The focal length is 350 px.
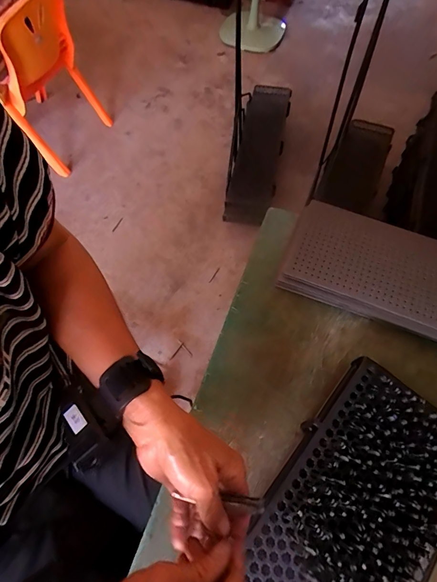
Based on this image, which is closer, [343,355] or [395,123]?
[343,355]

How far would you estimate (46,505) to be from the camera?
400 mm

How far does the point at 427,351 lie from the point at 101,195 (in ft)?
3.689

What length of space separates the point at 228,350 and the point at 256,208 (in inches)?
30.06

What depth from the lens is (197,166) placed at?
1334mm

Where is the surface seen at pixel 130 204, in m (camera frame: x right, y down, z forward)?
(-0.309, -0.302, 1.236)

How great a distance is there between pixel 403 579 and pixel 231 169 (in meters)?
1.133

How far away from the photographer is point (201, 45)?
60.99 inches

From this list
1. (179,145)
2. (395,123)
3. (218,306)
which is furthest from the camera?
(395,123)

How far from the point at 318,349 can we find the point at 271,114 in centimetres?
110.7

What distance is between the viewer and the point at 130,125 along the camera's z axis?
141.1 cm

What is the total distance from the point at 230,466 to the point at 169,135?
136.8 cm

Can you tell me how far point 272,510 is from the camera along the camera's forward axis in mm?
325

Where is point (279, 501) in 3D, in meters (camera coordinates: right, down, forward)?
(0.057, 0.196, 0.328)

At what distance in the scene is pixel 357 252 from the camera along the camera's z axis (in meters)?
0.484

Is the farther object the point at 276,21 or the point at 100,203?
the point at 276,21

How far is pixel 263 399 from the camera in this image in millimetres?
432

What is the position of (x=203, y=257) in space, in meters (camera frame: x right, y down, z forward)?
(-0.050, -0.110, 1.174)

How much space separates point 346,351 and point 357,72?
2.249ft

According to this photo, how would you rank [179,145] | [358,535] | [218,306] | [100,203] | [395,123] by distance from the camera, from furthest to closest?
[395,123] → [179,145] → [100,203] → [218,306] → [358,535]

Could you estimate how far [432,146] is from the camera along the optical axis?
1049 millimetres

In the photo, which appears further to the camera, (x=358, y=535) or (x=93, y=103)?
(x=93, y=103)

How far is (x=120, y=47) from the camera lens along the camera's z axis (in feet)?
5.514
